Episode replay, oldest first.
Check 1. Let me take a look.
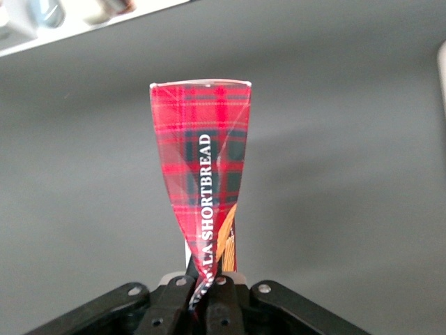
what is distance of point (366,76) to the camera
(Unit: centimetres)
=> 43.5 cm.
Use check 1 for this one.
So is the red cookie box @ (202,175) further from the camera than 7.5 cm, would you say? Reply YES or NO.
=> YES.
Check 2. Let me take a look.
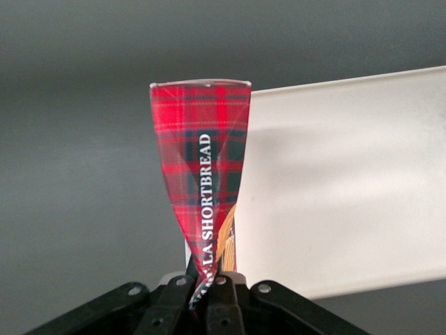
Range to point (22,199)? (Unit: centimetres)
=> 32.9 cm.
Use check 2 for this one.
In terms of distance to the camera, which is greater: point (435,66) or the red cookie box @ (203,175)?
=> Point (435,66).
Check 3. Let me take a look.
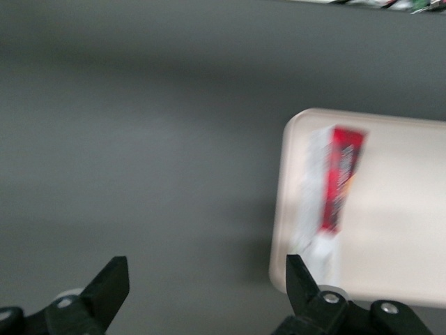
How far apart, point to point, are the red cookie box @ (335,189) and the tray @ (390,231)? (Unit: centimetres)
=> 11.3 cm.
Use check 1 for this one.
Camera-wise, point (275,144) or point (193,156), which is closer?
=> Point (193,156).
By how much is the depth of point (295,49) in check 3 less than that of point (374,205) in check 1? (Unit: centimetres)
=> 6.6 cm.
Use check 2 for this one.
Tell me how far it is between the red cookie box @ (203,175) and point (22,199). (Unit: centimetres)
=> 32.7 cm.
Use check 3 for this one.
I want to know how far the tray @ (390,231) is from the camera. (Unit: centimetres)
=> 40.0 cm.
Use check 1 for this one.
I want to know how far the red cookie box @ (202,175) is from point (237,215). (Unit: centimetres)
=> 37.8 cm.
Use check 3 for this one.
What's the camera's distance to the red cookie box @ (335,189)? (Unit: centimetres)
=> 37.9 cm.
